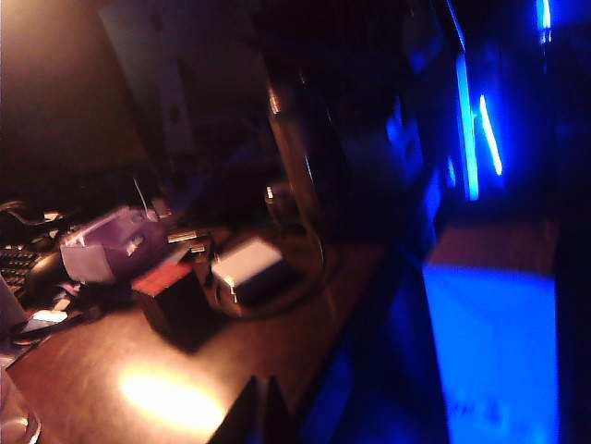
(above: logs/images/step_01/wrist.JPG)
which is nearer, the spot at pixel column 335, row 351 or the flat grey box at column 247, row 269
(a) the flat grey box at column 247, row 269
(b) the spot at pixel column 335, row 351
b
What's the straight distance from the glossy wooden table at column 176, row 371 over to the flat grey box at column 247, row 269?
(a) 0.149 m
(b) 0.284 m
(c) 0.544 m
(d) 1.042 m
a
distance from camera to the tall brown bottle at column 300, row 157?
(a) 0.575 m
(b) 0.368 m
a
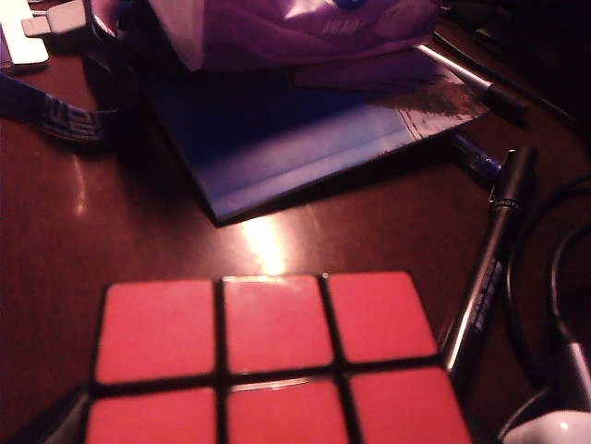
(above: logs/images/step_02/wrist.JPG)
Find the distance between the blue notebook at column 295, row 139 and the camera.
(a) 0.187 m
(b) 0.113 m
a
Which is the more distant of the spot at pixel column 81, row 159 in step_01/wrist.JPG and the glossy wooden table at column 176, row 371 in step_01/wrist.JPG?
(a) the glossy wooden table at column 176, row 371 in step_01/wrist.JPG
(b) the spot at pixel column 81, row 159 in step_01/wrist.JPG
b
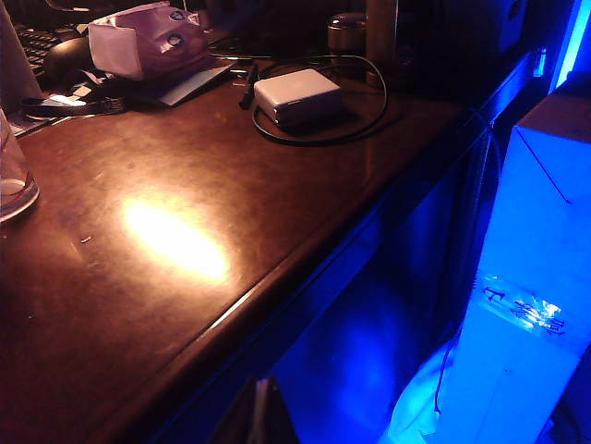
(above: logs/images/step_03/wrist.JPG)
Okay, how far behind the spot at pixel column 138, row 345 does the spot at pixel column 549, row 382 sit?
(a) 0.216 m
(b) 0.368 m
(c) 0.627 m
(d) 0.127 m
a
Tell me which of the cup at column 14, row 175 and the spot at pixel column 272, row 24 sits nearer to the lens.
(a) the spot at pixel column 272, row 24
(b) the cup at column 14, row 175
b
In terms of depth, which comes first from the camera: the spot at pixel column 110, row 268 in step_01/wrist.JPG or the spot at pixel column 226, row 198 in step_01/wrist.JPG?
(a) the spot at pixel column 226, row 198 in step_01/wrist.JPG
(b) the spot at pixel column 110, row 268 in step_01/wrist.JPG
b
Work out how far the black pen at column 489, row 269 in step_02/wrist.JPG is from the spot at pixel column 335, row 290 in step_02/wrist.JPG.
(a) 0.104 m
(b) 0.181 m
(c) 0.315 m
a
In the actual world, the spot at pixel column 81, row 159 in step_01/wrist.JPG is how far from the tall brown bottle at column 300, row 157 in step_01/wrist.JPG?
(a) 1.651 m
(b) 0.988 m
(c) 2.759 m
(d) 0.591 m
d
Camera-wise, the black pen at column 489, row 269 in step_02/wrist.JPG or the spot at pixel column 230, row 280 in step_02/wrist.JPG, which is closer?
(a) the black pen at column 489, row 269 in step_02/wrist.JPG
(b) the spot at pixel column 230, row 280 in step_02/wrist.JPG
b
